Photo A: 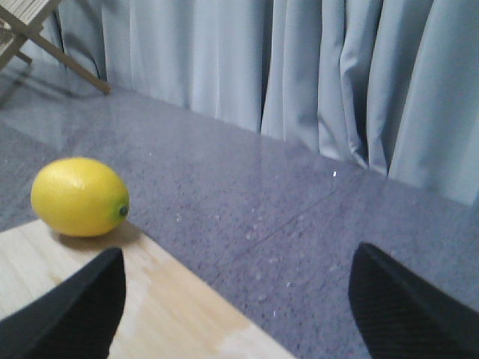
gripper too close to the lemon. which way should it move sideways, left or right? right
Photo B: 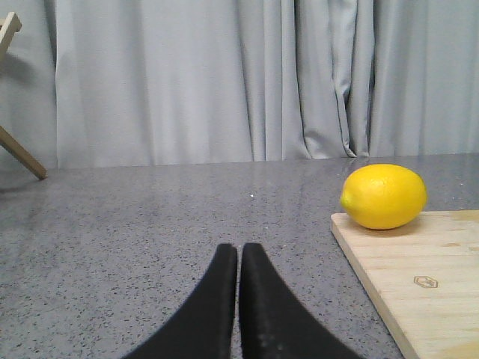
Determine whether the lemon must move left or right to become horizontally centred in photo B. left
